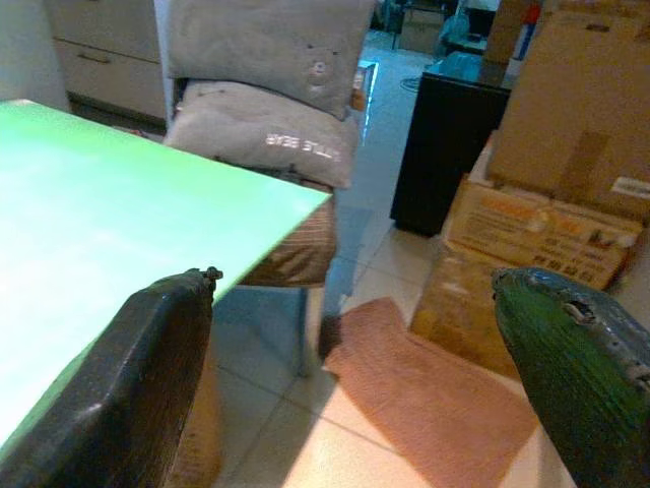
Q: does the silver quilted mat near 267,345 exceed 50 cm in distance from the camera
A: not visible
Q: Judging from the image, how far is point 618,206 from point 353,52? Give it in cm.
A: 60 cm
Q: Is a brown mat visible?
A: yep
